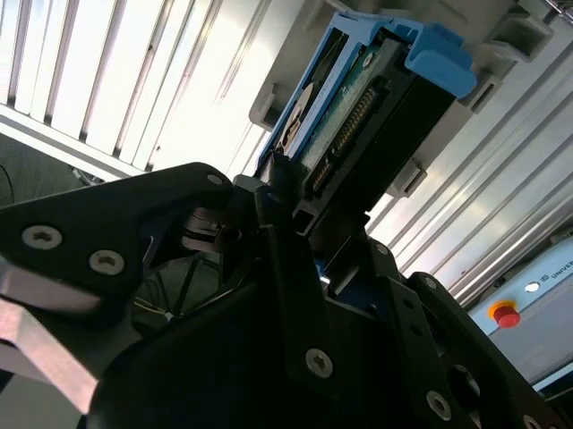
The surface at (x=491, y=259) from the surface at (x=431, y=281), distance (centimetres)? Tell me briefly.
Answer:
From the surface at (x=491, y=259) to the surface at (x=431, y=281) it is 43.2 centimetres.
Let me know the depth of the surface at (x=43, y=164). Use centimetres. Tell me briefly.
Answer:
The surface at (x=43, y=164) is at a depth of 134.2 centimetres.
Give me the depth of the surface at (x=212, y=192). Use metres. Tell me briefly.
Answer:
In this image, the depth of the surface at (x=212, y=192) is roughly 0.104 metres.
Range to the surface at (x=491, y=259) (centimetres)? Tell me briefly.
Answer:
The distance between the lens and the surface at (x=491, y=259) is 48.3 centimetres.
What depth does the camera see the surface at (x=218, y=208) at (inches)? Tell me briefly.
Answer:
Along the camera's viewing axis, the surface at (x=218, y=208) is 4.3 inches out.
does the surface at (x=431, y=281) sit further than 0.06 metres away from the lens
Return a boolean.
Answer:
true
